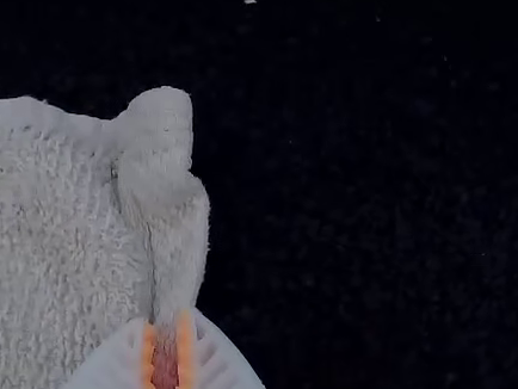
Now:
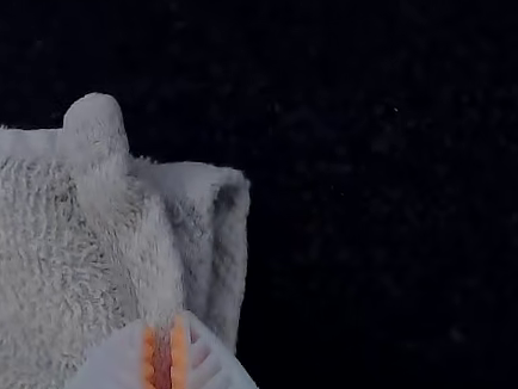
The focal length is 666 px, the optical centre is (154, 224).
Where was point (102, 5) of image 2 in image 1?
out of view
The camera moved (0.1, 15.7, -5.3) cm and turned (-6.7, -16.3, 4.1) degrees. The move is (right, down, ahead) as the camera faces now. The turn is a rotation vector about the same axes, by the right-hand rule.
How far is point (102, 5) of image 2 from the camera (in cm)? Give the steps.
In image 1: out of view, so can't triangulate
Depth by eye ≈ 16.2 cm
